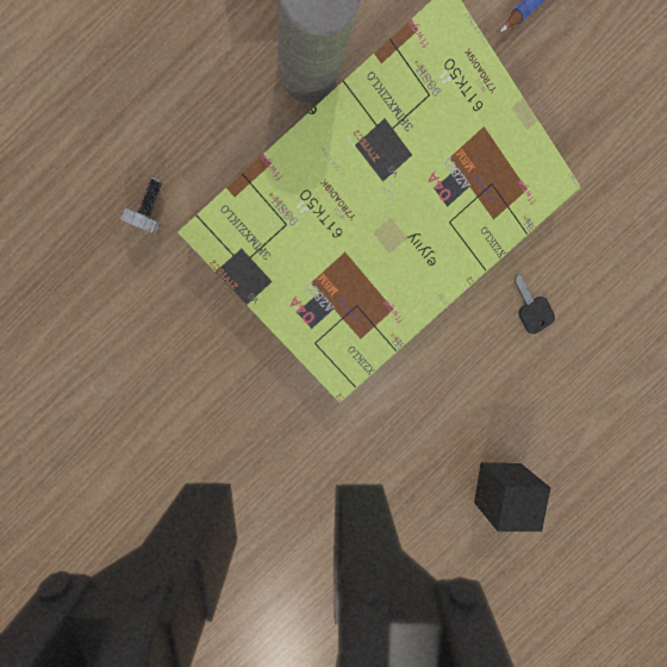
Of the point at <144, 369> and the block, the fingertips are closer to the point at <144, 369>.
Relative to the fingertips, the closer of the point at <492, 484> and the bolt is the bolt.
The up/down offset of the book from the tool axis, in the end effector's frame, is 7.0cm up.
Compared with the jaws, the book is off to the right.
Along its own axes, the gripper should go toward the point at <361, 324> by 2.4cm right and 0.0cm up.
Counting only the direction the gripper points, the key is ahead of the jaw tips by 18.5cm.
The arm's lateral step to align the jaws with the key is 14.3cm right.
